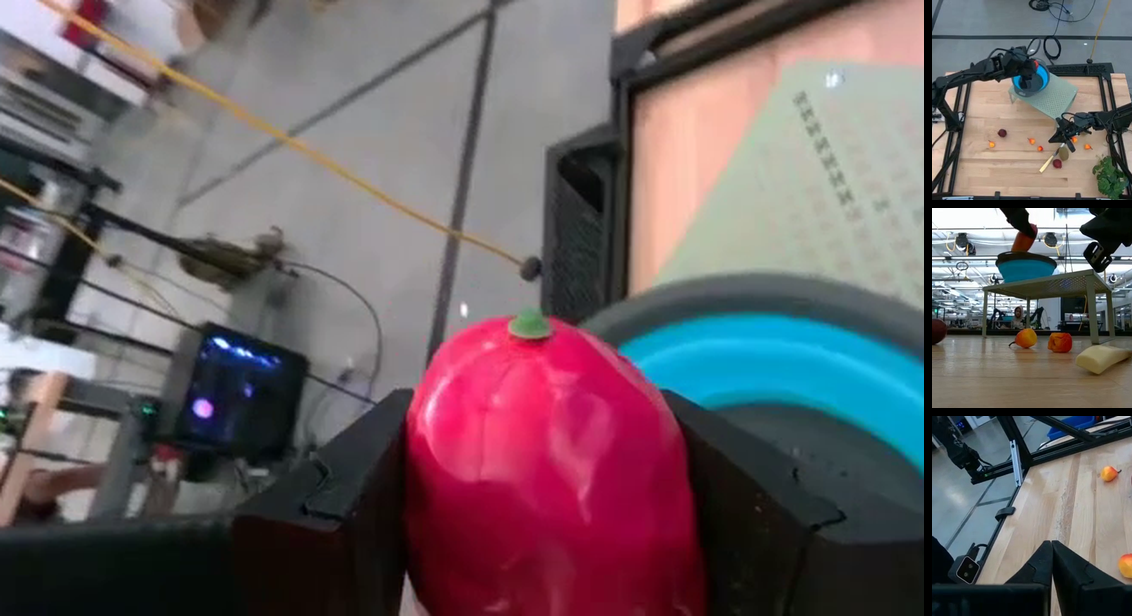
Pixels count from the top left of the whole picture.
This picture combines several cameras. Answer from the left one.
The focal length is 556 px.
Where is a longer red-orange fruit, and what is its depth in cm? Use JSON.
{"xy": [544, 462], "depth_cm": 7.6}
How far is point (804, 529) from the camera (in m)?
0.063
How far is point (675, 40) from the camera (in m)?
0.563
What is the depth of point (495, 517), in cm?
7.5
